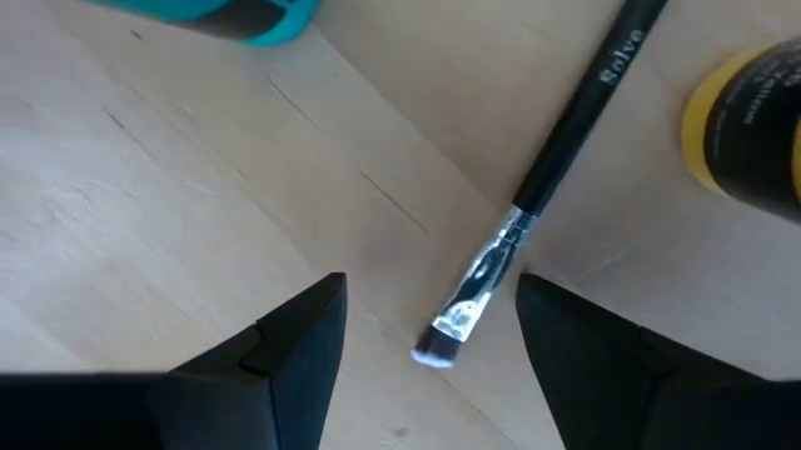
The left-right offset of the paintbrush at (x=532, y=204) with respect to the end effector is 0.9 in to the right.
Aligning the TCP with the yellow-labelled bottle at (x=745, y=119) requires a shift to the right.
